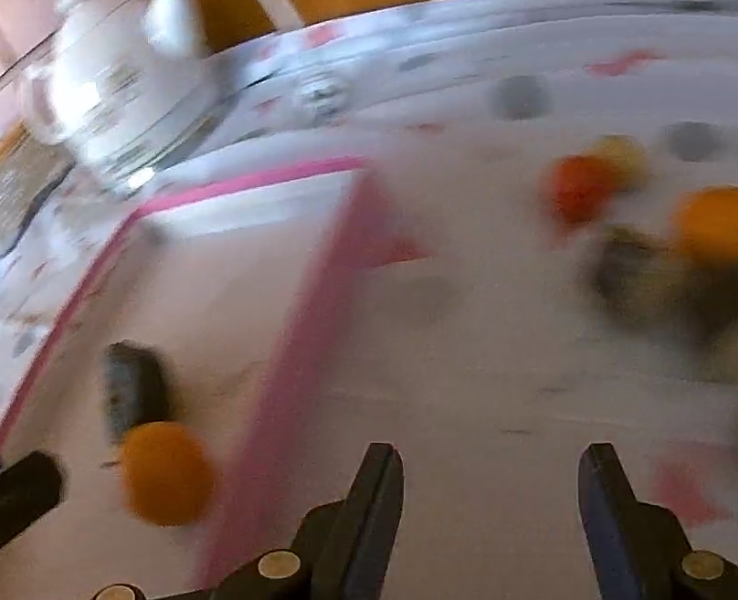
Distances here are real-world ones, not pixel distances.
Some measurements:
<question>Judging from the image, how far is pixel (112, 488) from pixel (77, 166)?</question>
<answer>21.5 inches.</answer>
<question>What's the depth to pixel (392, 458)?</question>
<answer>4.3 inches.</answer>
<question>How far off is pixel (77, 166) from whoever took this picture?</question>
<answer>25.2 inches.</answer>
<question>Say which is nearer to the lens: pixel (247, 146) or pixel (705, 282).</question>
<answer>Pixel (705, 282).</answer>
<question>Compare pixel (13, 347) with pixel (112, 488): which one is closer to the camera?</question>
<answer>Pixel (112, 488).</answer>
<question>What is the depth value of pixel (29, 540)?</question>
<answer>9.2 inches.</answer>
